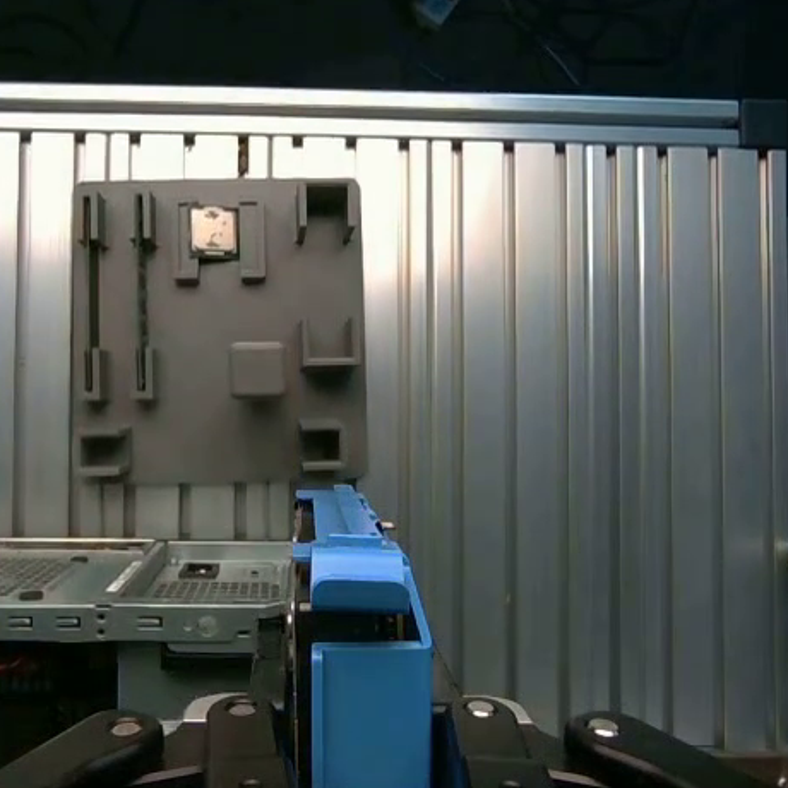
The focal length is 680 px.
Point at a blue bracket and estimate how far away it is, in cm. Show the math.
Position in the image: (369, 687)
Endpoints: (313, 647), (431, 638)
Span in the image = √((431 - 313)² + (647 - 638)²) = 118 px
Physical span ≈ 2.0 cm
Depth = focal length × physical span / span in the image = 680 × 2.0 / 118 = 11.5 cm
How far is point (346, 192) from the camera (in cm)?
46.3
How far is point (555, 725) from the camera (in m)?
0.496
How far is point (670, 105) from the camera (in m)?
0.510
